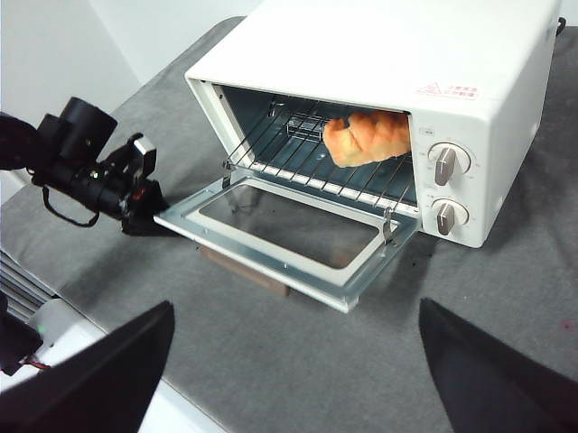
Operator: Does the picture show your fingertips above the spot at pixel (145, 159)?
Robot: No
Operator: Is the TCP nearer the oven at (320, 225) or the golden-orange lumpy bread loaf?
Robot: The golden-orange lumpy bread loaf
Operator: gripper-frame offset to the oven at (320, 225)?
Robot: Right by 1.3 inches, then down by 5.5 inches, then forward by 15.9 inches
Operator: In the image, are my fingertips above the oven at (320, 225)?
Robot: No
